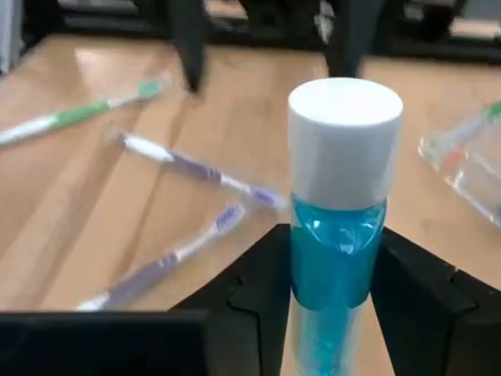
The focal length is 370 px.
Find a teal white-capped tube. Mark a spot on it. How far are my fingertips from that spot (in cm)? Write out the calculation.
Where the fingertips would meet: at (327, 237), depth ~ 10.9 cm
Teal white-capped tube: at (343, 110), depth ~ 6.7 cm
Forward = object depth - fingertip depth = 6.7 - 10.9 = -4.2 cm
Right of the fingertips ~ -0.1 cm
Down from the fingertips ~ -3.0 cm
Total distance = sqrt(forward**2 + right**2 + down**2) = sqrt((-4.2)**2 + (-0.1)**2 + (-3.0)**2) = 5.2 cm
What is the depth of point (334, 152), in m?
0.067
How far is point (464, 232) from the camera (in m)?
0.313
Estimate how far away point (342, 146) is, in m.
0.066
